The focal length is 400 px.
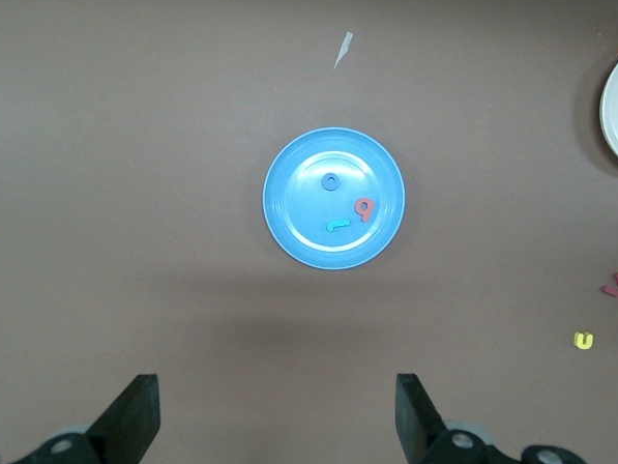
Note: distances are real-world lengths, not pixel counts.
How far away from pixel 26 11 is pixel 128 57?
15.2 cm

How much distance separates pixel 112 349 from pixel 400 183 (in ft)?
1.615

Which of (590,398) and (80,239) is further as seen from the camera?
(590,398)

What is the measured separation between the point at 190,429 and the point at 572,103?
0.750 meters

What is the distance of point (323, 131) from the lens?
555 millimetres

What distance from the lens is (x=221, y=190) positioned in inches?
22.84

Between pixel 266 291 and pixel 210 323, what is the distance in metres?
0.098

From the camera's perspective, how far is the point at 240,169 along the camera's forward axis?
0.578m

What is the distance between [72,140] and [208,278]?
278 millimetres

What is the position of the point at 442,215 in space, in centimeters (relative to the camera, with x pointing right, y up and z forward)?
(19.6, 2.4, 59.0)

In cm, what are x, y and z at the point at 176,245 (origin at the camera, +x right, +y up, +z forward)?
(-19.5, -2.1, 58.7)

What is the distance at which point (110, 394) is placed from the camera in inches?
24.02

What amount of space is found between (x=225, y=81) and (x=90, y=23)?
0.668 ft

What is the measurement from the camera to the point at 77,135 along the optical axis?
568 millimetres

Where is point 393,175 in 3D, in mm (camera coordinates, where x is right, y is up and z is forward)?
(118, 79, 560)

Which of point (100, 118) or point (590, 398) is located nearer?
point (100, 118)

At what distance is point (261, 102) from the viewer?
1.865 ft

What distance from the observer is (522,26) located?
1.850 ft

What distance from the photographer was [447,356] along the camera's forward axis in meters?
0.613

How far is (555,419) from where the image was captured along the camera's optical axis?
24.71 inches
